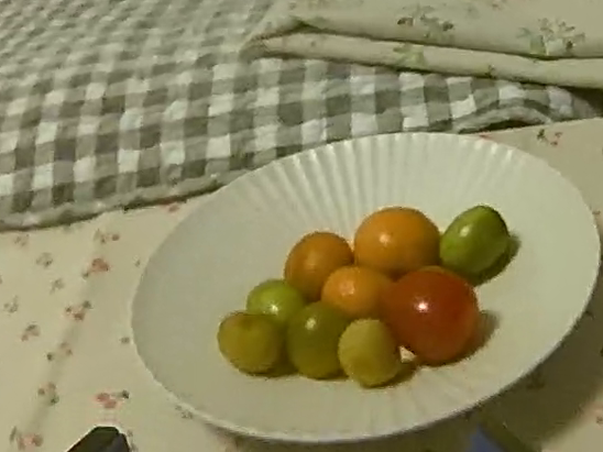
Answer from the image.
Assuming the camera doesn't move, which way should the red tomato located at <431, 306> be pushed sideways so it sits in the horizontal centre of the image? Format: JSON
=> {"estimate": "left"}
To put the green fruit located at <315, 330> where the red tomato located at <431, 306> is, should it go right or left in the photo? Format: JSON
=> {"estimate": "right"}
Quick check: is the red tomato located at <431, 306> narrow enough for fingers that open to 6cm? Format: JSON
=> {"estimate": true}
which way does the white plate located at <236, 241> need to move to get to the red tomato located at <431, 306>? left or right? Format: JSON
=> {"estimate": "right"}
The green fruit located at <315, 330> doesn't move. Which direction in the frame, up or down, does the white plate located at <236, 241> have to travel to reach it? Format: JSON
=> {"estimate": "down"}
